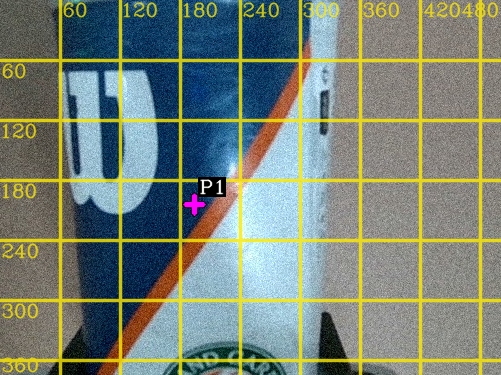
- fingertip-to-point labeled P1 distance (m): 0.08
